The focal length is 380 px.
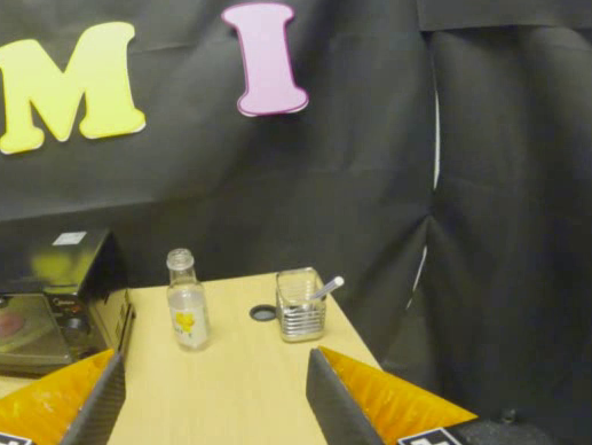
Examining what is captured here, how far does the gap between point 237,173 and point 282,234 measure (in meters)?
0.201

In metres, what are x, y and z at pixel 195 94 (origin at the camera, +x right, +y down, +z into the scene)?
(-0.207, -0.316, 0.731)

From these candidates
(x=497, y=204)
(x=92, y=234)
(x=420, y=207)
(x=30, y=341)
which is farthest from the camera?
(x=420, y=207)

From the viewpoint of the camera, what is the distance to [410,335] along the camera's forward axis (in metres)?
1.089

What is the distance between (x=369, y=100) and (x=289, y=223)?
392mm

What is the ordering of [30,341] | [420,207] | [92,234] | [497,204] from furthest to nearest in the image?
[420,207]
[497,204]
[92,234]
[30,341]

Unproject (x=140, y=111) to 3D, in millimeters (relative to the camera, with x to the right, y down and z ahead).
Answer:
(-327, -275, 710)

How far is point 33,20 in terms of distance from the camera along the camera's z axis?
544 millimetres

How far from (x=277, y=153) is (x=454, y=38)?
545 mm

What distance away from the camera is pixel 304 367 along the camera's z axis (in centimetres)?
51.9

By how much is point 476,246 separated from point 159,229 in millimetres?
754

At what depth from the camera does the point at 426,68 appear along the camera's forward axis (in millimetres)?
815

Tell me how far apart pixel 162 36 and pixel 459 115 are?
709mm

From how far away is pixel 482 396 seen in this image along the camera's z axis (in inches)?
29.98

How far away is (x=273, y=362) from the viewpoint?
0.529m

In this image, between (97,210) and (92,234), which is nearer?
(92,234)

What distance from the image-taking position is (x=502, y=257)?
73.2cm

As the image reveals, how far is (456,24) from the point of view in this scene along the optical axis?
67.9cm

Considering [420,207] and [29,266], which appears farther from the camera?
[420,207]

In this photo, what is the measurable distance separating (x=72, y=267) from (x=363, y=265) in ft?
2.424

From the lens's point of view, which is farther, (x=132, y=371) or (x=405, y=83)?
(x=405, y=83)

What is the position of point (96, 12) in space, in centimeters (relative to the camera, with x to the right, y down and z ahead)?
(-40.8, -53.9, 59.8)

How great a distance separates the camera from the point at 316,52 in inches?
30.20
